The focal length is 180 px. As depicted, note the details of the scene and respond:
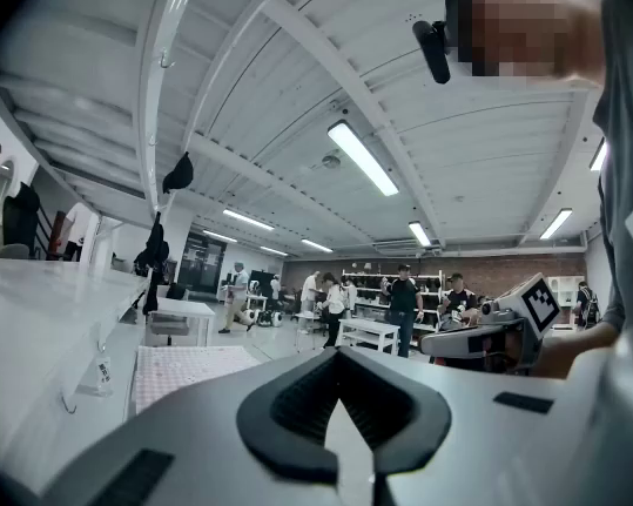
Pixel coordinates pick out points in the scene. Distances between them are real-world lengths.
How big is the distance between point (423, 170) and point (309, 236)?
381.9 cm

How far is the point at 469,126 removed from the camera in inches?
46.68

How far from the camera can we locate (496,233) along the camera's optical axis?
110.30 inches

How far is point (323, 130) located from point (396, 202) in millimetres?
1802

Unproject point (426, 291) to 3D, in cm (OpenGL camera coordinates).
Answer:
(260.5, -92.4, -369.4)

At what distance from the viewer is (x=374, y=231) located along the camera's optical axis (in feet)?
14.323

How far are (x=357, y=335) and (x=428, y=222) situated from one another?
8.765 feet

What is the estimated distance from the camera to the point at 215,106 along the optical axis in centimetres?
157.2

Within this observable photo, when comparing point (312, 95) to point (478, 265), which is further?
point (478, 265)

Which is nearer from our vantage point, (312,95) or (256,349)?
(312,95)

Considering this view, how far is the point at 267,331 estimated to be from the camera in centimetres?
404.4

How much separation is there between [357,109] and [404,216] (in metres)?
2.403

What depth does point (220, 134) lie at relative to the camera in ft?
6.624

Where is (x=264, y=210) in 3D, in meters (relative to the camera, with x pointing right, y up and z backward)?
(-1.271, 1.034, -4.249)

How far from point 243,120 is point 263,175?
37.71 inches

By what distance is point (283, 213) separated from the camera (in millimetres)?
4189

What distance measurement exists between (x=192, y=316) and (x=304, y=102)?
8.082 ft

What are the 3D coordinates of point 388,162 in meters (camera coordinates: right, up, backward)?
(0.921, 1.200, -2.075)

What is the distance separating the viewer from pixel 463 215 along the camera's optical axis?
8.740 ft

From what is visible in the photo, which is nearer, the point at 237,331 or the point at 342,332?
the point at 342,332

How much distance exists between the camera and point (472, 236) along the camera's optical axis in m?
3.215

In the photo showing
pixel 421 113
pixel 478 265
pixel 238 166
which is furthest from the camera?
pixel 478 265

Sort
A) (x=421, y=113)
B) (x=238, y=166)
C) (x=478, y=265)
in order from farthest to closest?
(x=478, y=265)
(x=238, y=166)
(x=421, y=113)
